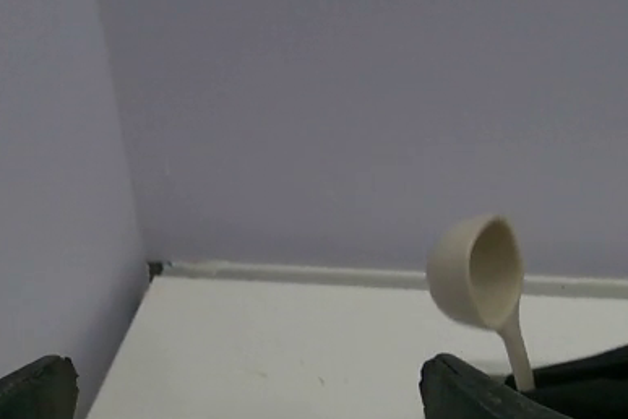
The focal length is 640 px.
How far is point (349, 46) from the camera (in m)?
0.54
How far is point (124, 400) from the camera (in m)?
0.51
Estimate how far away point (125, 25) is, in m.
0.56
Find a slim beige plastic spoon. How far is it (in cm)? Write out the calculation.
Position in the image: (474, 268)
Opposite edges: (440, 309), (517, 301)
Apparent size = √((517 − 440)² + (309 − 301)²) = 77 px
Physical size ≈ 3.3 cm
Distance from the camera = focal length × physical size / apparent size = 640 × 3.3 / 77 = 27.4 cm
